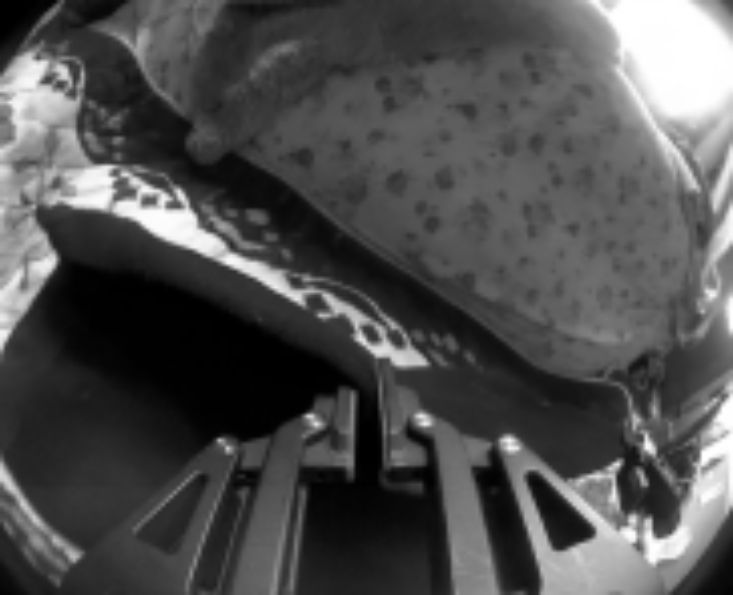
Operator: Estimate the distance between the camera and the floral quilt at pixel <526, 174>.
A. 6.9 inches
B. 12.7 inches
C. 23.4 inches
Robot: B
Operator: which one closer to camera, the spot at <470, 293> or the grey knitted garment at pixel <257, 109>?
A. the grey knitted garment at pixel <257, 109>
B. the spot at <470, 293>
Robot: A
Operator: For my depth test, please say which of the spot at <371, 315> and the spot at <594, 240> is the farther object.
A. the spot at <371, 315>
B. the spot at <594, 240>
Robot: B
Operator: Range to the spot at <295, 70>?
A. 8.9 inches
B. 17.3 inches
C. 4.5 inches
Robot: A
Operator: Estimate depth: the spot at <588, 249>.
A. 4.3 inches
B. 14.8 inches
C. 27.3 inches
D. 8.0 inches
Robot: B
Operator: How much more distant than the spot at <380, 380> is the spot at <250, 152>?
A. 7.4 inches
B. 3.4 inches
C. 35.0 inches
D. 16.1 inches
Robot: A
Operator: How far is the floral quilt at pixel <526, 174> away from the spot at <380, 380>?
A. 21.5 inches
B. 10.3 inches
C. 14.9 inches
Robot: C
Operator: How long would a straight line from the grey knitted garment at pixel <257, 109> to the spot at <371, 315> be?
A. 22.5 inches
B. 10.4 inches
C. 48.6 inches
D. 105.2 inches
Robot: B
